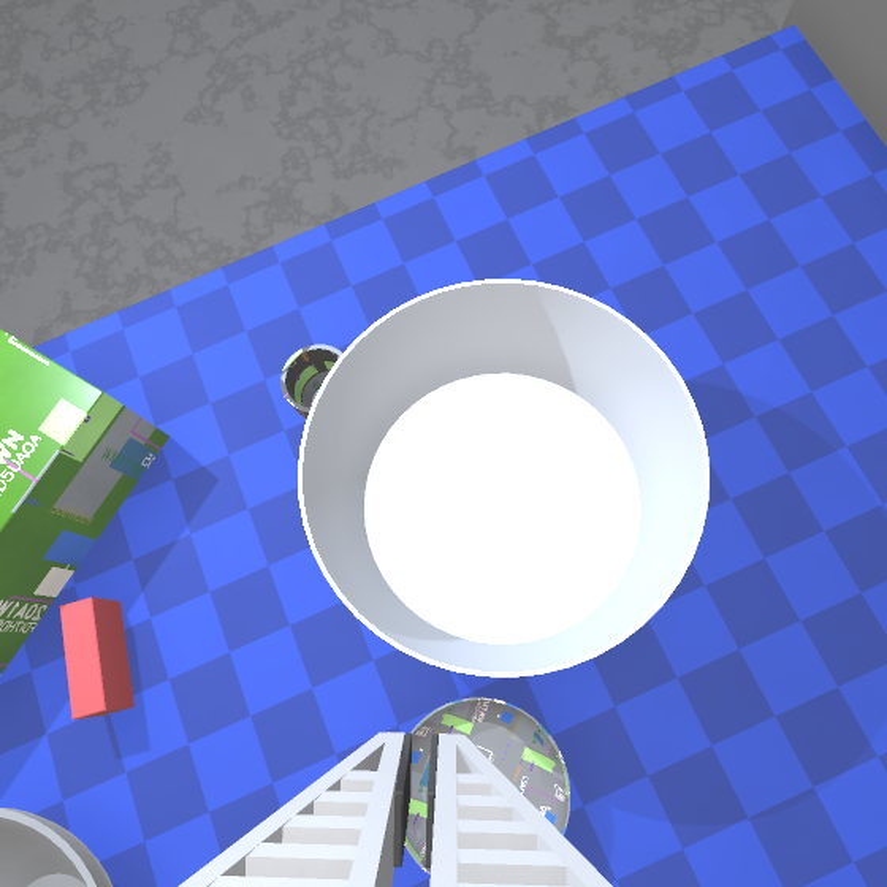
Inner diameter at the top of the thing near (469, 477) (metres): 0.223
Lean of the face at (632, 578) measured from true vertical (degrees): 13
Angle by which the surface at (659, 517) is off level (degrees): 79
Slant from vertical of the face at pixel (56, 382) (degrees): 90
